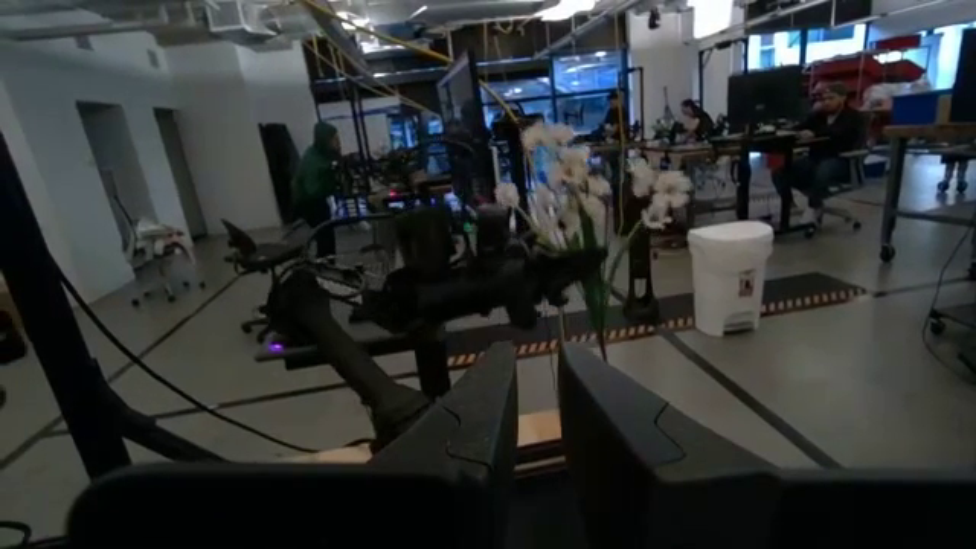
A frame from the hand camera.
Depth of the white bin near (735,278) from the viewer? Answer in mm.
2768 mm.
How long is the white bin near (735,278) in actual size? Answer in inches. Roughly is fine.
25 in.
